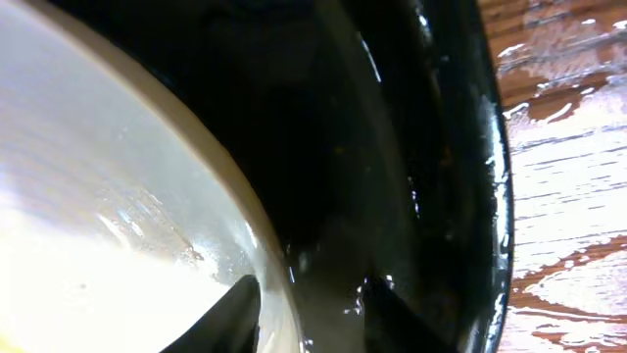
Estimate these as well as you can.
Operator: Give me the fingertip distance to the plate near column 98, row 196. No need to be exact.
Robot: 0.07 metres.
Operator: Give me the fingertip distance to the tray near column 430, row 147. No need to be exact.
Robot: 0.05 metres.
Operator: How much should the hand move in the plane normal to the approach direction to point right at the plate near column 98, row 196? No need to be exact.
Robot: 0.06 metres to the left / 0.03 metres up.
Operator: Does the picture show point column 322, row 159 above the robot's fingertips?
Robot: Yes.
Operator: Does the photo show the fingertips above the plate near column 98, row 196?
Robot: No.
